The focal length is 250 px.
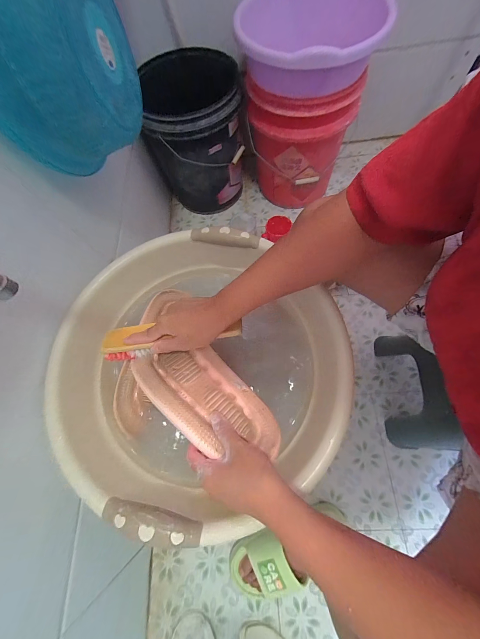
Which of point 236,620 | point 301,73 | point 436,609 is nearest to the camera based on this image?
point 436,609

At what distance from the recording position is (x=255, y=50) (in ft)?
1.705

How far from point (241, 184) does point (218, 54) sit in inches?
14.34

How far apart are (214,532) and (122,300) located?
0.362 metres

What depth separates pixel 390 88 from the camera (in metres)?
0.819

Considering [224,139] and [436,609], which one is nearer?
[436,609]

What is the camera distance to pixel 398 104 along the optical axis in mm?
874

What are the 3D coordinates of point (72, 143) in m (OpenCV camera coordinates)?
(-0.243, -0.257, 0.354)

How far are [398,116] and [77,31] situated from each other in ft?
3.628

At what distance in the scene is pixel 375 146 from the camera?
1.006 m

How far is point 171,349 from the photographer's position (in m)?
0.354

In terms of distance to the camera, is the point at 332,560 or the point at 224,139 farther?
the point at 224,139

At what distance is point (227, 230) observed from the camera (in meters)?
0.407

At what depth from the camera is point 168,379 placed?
358mm

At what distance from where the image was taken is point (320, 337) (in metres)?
0.386

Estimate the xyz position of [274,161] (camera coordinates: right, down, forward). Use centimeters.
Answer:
(10.7, -50.7, 77.2)

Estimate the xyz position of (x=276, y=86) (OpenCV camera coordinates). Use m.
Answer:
(0.084, -0.552, 0.562)

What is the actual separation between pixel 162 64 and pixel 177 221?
0.474 m

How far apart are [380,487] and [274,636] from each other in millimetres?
389

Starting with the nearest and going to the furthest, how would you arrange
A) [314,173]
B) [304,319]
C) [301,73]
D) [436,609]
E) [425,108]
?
1. [436,609]
2. [304,319]
3. [301,73]
4. [314,173]
5. [425,108]

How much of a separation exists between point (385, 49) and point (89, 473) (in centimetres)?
123.6

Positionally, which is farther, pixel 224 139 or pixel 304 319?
pixel 224 139

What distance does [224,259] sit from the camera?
460 millimetres
